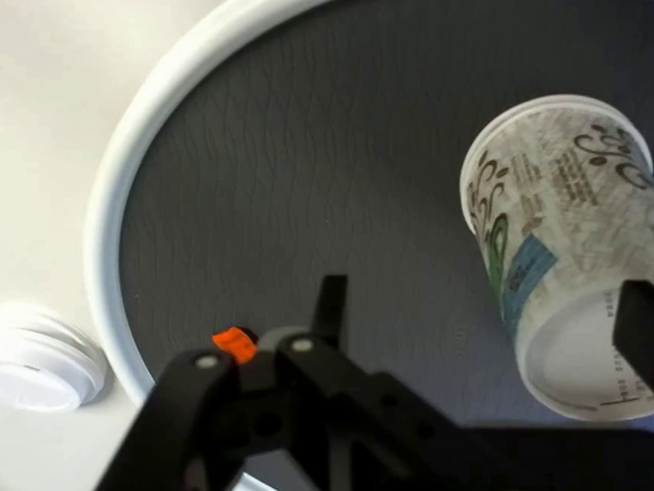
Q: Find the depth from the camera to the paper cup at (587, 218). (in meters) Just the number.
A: 0.178
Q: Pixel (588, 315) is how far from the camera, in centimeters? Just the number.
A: 16.0
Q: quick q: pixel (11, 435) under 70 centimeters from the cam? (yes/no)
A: yes
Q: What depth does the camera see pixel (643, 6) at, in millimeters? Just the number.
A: 216
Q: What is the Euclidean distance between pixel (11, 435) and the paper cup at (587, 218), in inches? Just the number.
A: 19.9
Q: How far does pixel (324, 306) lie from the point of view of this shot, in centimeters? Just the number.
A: 13.9
